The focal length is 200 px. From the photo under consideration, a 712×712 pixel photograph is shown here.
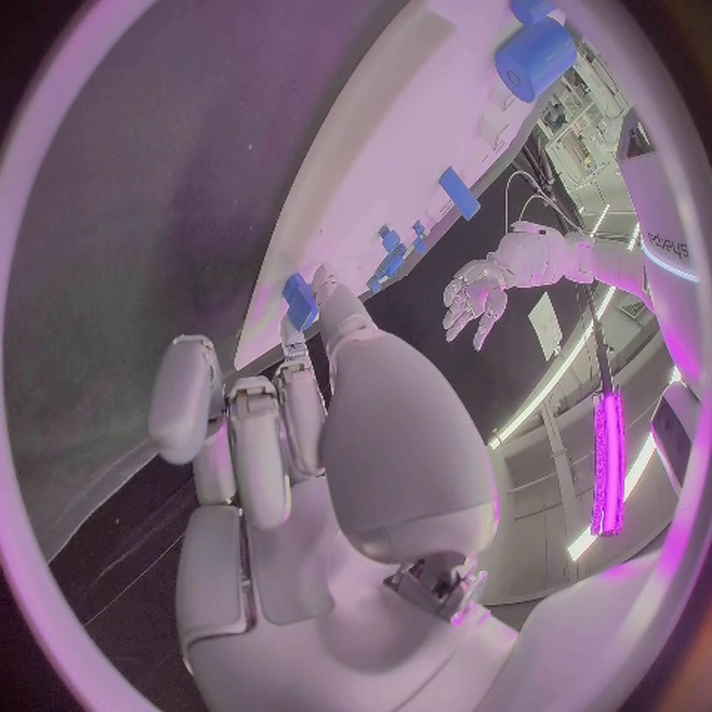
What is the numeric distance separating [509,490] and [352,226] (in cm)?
332.2

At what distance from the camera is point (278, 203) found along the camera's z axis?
78 mm

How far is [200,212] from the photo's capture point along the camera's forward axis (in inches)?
2.02

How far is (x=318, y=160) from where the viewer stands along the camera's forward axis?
0.065m

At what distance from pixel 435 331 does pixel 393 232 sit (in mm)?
1036

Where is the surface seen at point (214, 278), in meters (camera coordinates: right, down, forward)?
(-0.064, -0.030, 0.080)

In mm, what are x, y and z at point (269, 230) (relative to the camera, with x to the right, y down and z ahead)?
(-39, -50, 87)

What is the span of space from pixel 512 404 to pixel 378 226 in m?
1.374

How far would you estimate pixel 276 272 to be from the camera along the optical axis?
0.106 meters

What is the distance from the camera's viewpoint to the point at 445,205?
253mm

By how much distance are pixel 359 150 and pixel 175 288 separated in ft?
0.286

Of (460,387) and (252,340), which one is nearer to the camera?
(252,340)

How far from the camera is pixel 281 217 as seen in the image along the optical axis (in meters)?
0.084

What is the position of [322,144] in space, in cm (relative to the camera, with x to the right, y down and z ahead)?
(-1.0, -6.6, 6.1)

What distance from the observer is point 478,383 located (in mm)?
1041

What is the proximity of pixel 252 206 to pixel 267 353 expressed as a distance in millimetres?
171

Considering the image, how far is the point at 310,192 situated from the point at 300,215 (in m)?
0.011

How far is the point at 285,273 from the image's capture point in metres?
0.112

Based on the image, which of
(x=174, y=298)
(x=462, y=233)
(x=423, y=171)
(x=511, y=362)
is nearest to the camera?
(x=174, y=298)

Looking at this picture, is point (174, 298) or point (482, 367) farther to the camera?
point (482, 367)

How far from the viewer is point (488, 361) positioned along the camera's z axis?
1.015 meters

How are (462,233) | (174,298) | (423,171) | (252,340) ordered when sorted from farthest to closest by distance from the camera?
(462,233) → (252,340) → (423,171) → (174,298)

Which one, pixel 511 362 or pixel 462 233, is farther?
pixel 511 362
